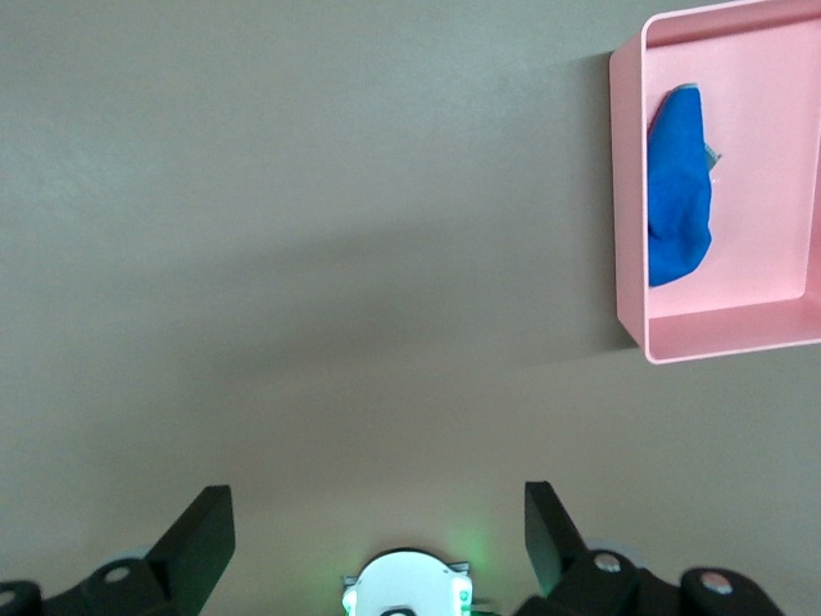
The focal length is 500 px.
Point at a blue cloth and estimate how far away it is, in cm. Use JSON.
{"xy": [680, 191], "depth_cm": 51.2}
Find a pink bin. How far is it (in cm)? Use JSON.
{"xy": [751, 51], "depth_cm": 50.5}
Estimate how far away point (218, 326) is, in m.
0.607
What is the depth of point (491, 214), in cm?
56.2
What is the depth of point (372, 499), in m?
0.682
